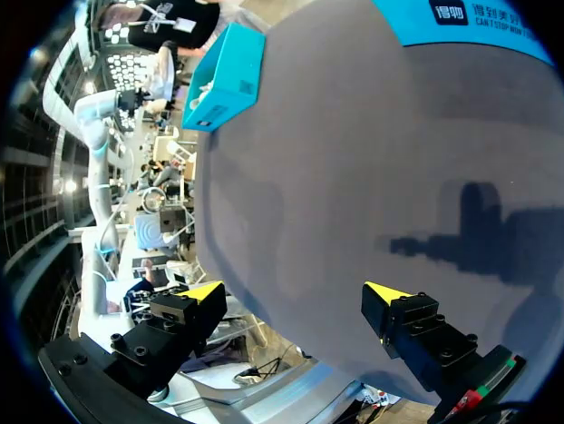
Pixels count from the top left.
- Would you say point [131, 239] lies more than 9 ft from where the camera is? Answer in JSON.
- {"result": true}
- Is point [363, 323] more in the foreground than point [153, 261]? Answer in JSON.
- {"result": true}
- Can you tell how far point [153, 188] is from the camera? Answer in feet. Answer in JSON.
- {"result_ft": 9.3}
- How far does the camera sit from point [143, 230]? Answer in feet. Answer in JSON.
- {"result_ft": 8.6}
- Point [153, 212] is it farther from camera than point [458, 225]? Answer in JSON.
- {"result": true}
